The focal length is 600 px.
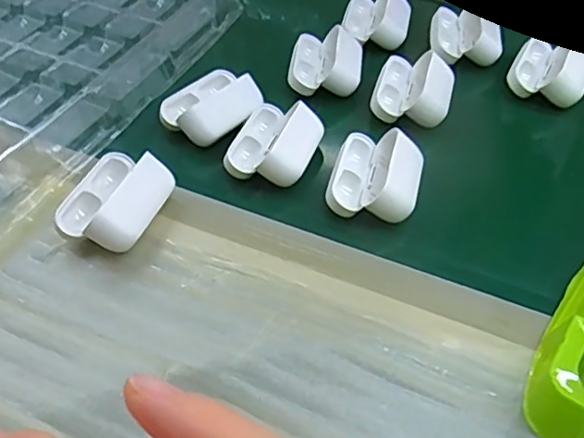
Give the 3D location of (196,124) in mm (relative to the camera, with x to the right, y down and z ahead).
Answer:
(-64, -64, 407)

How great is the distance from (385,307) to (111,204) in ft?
0.53

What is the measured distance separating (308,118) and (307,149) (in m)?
0.02

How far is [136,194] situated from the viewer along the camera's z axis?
0.35 m

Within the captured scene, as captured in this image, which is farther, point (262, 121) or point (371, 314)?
point (262, 121)

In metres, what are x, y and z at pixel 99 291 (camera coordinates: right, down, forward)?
(-0.107, 0.040, 0.334)

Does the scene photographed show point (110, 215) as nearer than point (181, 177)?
Yes

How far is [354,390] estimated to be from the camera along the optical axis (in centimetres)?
28.5

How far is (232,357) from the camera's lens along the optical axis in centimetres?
29.5

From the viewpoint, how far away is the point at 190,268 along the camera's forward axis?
34.1 cm

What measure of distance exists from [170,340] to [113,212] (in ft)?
0.27

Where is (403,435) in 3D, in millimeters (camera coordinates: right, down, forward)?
(50, 97, 271)

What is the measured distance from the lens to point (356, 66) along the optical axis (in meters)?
0.46

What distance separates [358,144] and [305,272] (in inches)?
4.03

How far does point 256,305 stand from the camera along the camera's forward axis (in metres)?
0.32

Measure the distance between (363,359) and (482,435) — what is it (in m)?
0.06

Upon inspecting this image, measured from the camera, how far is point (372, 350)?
0.979 ft

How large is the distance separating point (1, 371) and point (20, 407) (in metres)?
0.03

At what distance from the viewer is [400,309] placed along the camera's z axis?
31.7 centimetres

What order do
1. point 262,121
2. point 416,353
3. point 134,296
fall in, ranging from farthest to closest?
point 262,121 → point 134,296 → point 416,353

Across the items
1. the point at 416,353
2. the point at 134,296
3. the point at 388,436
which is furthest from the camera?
the point at 134,296

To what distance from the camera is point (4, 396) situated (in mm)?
288
